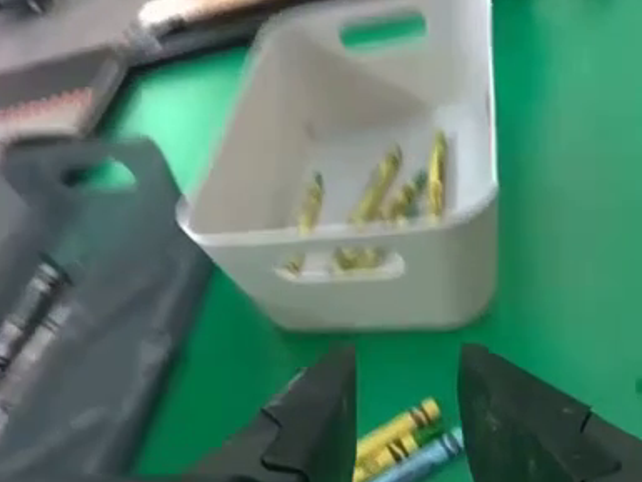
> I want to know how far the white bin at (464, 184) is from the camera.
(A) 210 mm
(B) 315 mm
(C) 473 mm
(B) 315 mm
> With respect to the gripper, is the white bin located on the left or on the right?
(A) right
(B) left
(A) right
